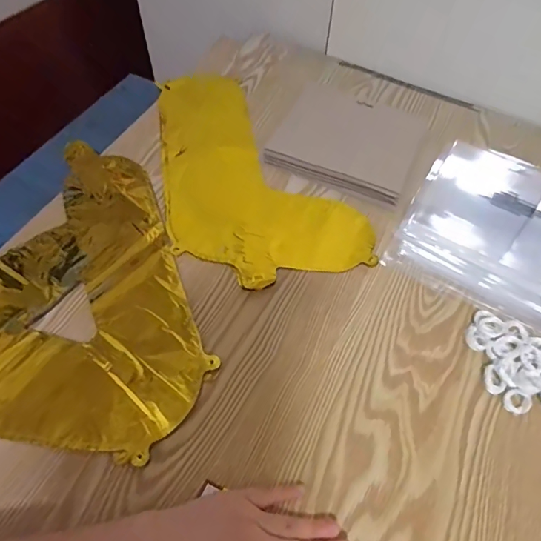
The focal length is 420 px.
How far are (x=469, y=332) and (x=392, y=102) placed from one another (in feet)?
1.359

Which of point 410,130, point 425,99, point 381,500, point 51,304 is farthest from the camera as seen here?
point 425,99

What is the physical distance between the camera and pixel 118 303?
464 mm

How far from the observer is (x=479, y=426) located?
41.4 centimetres

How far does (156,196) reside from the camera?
0.554 meters

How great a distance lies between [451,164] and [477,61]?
22.3 centimetres

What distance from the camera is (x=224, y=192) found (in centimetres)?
56.8

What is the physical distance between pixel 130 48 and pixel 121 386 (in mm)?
1010

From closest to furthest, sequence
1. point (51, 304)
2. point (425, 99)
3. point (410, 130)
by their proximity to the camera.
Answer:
point (51, 304)
point (410, 130)
point (425, 99)

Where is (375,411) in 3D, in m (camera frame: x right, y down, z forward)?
(0.103, 0.138, 0.412)

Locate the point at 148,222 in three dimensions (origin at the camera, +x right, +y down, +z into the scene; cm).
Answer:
(-15.2, -6.0, 52.6)

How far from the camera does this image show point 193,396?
408 millimetres

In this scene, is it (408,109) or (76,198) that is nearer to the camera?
(76,198)

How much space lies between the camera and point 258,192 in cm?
57.0

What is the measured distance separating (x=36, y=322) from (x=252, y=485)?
0.281 meters

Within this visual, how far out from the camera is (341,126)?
0.632 metres

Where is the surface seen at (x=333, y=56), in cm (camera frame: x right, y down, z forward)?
(11.2, -38.1, 75.0)

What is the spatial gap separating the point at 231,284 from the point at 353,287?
142 mm

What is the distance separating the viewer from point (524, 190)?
577 millimetres

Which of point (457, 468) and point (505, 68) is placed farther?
point (505, 68)

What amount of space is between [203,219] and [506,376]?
1.265 feet

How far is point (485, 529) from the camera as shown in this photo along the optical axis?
0.365 m

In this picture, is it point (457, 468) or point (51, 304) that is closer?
point (457, 468)
